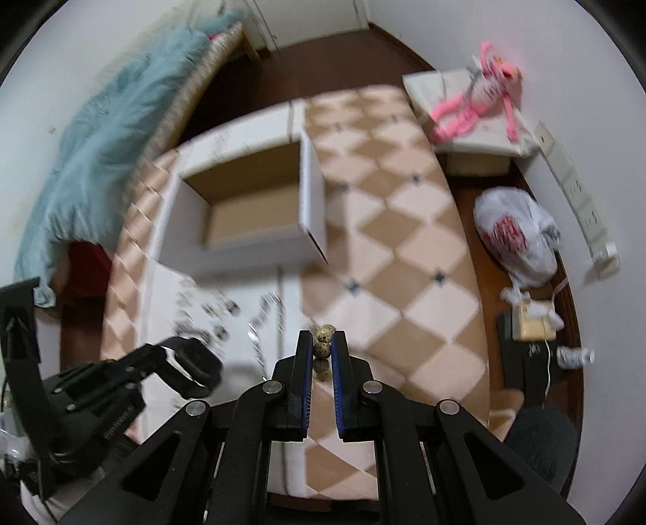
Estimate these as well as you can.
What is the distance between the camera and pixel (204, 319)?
26.7cm.

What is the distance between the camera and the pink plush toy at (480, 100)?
49.2cm.

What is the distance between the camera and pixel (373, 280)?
23.3cm.

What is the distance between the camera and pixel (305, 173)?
20.6cm.

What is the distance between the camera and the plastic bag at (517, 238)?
43.9cm.

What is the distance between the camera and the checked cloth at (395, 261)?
23.3cm.

